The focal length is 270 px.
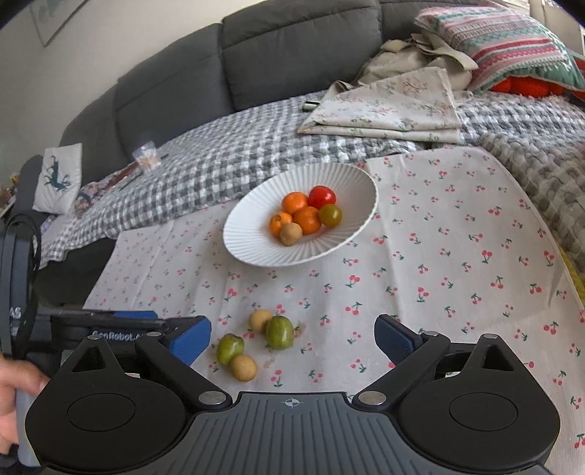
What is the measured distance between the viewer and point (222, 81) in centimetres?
87.0

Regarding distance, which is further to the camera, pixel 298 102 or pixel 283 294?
pixel 298 102

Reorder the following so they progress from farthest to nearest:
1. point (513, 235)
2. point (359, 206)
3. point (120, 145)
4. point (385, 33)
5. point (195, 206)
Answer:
point (120, 145)
point (385, 33)
point (195, 206)
point (359, 206)
point (513, 235)

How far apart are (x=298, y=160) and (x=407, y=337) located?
425 millimetres

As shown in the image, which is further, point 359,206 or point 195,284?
point 195,284

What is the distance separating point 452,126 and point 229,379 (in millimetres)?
503

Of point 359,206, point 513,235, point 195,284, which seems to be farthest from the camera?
point 195,284

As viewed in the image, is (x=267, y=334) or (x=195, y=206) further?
(x=195, y=206)

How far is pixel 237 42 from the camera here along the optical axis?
0.785 m

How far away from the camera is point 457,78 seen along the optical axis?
416mm

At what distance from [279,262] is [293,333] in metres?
0.080

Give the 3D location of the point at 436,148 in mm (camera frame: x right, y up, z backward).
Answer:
(243, 176, -392)

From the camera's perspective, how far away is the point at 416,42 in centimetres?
51.9

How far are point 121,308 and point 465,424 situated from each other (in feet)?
1.646

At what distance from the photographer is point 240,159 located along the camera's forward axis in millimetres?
515

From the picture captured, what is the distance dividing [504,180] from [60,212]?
1692 mm

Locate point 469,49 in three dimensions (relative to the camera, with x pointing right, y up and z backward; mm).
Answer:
(387, 447, -377)

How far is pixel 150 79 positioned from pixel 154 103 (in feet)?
0.419

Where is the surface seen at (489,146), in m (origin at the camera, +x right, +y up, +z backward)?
(0.315, 0.170, -0.330)

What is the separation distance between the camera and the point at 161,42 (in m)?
0.903

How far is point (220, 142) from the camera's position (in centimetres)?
63.8

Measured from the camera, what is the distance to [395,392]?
5.8cm

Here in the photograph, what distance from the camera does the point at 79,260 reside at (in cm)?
70.2
